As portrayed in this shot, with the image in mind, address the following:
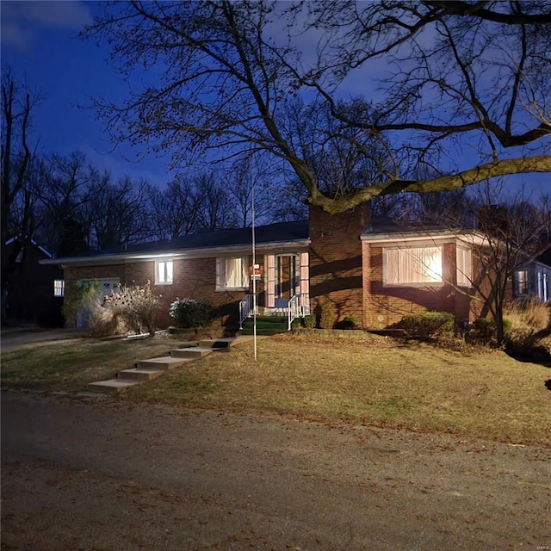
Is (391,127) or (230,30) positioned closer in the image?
(230,30)

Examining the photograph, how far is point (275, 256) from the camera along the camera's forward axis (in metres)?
19.9

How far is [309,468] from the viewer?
19.8ft

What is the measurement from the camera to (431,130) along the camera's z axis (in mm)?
11898

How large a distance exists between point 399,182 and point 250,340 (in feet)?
21.3

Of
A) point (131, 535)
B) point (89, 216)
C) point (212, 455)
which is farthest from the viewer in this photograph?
point (89, 216)

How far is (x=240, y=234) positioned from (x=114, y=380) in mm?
12009

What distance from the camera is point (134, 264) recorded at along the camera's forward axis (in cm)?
2270

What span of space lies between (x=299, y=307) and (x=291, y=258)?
6.65 ft

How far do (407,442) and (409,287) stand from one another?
406 inches

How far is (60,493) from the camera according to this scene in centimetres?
476

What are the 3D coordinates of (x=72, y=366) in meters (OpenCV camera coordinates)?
(-3.95, 1.77, 10.92)

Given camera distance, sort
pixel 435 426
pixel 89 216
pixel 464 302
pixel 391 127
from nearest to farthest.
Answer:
1. pixel 435 426
2. pixel 391 127
3. pixel 464 302
4. pixel 89 216

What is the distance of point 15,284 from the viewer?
11.4 metres

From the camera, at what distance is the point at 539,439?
709 centimetres

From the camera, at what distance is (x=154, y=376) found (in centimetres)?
1166

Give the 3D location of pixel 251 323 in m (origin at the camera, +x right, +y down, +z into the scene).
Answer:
(-0.78, 1.57, 18.34)

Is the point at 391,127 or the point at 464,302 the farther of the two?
the point at 464,302

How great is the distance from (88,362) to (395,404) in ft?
22.0

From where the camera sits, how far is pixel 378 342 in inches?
595

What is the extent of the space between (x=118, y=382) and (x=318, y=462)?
5.91 metres

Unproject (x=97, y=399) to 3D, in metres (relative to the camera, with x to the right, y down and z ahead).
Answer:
(-2.97, 2.06, 9.35)
